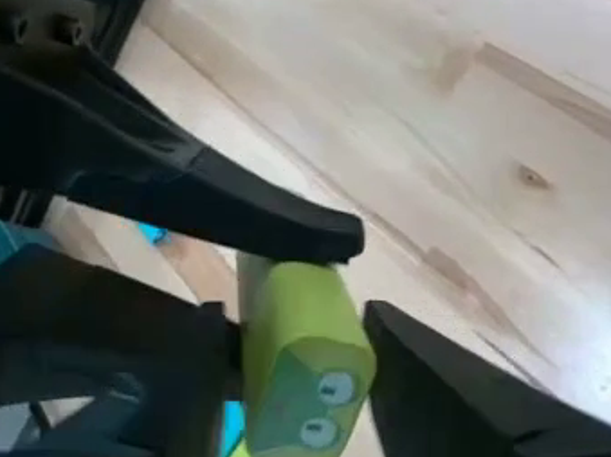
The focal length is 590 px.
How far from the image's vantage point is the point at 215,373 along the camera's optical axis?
8.2 centimetres

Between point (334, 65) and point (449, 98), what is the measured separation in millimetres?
86

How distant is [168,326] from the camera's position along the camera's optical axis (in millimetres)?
119

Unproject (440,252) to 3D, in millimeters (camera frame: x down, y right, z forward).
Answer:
(14, 77, 348)

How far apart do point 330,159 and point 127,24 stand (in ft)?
0.848

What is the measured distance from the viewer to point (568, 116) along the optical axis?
31.4cm

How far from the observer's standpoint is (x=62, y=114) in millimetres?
89

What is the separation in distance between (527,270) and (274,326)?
259 millimetres

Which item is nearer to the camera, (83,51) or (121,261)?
(83,51)

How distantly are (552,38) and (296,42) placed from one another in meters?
0.169

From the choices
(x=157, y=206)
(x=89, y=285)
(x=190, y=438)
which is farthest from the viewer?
(x=89, y=285)

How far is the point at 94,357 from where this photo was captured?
106 millimetres

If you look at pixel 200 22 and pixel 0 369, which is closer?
pixel 0 369

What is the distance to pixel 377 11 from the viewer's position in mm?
381

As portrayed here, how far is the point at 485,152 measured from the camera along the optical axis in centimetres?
33.7

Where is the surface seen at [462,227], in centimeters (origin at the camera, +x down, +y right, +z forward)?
(-0.1, 8.8, 34.2)

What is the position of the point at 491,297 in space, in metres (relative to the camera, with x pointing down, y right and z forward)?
(0.038, 0.100, 0.331)

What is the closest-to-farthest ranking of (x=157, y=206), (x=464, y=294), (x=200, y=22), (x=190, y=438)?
(x=190, y=438), (x=157, y=206), (x=464, y=294), (x=200, y=22)

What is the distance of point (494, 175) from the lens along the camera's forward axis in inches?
13.11

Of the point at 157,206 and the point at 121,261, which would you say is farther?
the point at 121,261

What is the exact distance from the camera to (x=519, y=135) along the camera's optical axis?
32.7cm

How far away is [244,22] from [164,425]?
425mm

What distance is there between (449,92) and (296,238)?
272mm
